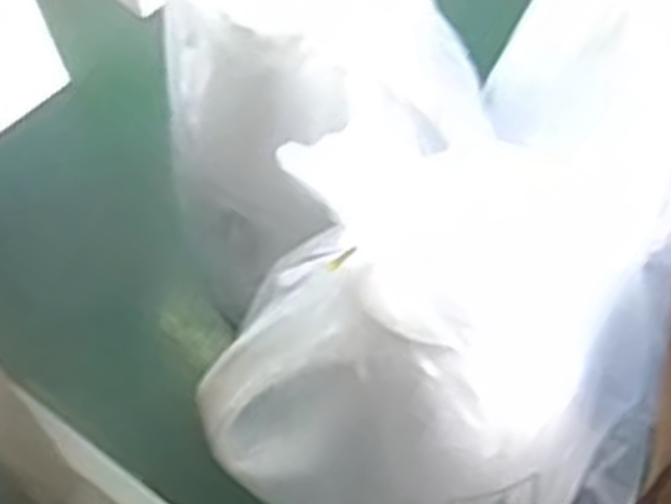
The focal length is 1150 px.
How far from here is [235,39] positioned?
56.0 centimetres

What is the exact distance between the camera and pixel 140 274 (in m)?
1.047

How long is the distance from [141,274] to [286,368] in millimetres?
575

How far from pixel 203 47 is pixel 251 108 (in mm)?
40

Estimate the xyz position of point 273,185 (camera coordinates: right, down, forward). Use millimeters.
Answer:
(-32, -34, 590)

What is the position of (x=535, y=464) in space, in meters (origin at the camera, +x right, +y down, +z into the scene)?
(0.095, 0.101, 0.541)

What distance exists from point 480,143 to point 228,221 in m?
0.167

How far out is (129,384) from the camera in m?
1.020

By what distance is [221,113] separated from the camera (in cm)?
59.1

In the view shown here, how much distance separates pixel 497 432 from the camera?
50.6 cm

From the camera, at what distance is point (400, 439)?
0.517 meters

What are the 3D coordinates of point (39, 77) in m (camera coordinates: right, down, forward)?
(-0.217, -0.128, 0.851)

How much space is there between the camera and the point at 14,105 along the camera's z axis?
850 millimetres

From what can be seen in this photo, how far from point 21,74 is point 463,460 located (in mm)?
476

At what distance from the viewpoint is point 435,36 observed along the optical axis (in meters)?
0.596

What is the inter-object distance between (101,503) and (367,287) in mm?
324

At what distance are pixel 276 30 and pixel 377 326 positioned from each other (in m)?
0.159

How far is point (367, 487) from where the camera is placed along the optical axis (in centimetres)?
55.1
